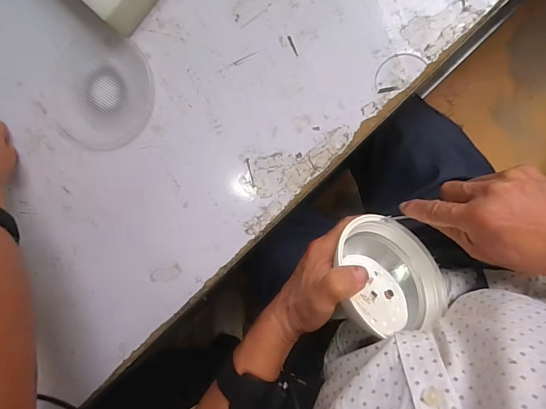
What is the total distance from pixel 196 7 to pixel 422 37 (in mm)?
218

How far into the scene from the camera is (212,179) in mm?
361

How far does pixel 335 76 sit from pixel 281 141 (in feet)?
0.25

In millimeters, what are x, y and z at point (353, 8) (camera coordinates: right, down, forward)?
(74, -181, 335)

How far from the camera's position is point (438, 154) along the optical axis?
1.404 feet

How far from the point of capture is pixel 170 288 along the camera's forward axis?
14.68 inches

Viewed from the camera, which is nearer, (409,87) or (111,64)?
(409,87)

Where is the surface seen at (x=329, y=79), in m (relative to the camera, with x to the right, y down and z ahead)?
(0.053, -0.117, 0.339)

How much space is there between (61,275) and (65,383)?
0.404 ft

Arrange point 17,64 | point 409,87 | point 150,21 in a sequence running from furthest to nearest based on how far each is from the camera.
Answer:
1. point 17,64
2. point 150,21
3. point 409,87

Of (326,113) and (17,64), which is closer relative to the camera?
(326,113)

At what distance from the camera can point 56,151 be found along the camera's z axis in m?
0.39

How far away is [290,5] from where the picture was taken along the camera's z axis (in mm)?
344

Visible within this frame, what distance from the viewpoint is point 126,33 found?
36.2 centimetres

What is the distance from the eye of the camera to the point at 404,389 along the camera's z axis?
233mm

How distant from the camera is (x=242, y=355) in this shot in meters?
0.33

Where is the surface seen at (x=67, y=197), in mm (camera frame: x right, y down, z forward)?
(-218, -8, 388)

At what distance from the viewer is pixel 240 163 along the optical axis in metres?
0.36

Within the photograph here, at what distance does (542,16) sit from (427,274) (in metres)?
0.99

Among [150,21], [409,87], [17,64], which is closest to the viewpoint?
[409,87]

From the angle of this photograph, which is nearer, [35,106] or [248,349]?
[248,349]

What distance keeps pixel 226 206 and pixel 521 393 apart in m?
0.26

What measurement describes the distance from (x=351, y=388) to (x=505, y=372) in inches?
3.91
